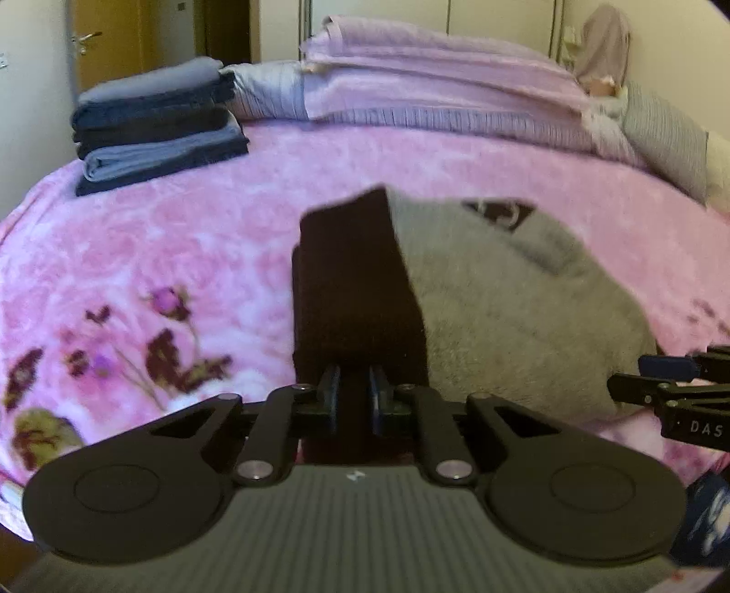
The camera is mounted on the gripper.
From this vantage point, how far off is the pink floral bedspread @ [159, 255], in centimeters? Roughly is fine. Answer in JSON.
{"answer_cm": 30}

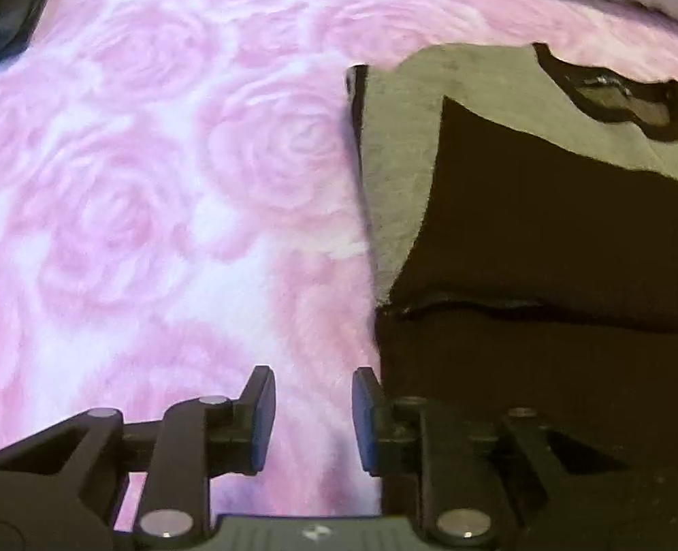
From this vantage point, how far off is the pink bed @ [92, 175], in centimeters? Roughly is fine. Answer in JSON.
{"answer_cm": 26}

